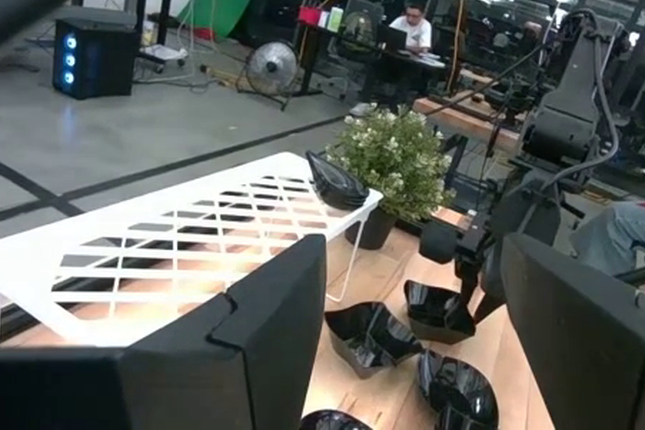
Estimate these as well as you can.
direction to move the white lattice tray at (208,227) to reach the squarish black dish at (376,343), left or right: right
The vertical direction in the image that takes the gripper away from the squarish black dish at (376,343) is up.
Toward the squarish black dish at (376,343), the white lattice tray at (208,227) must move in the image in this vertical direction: down.
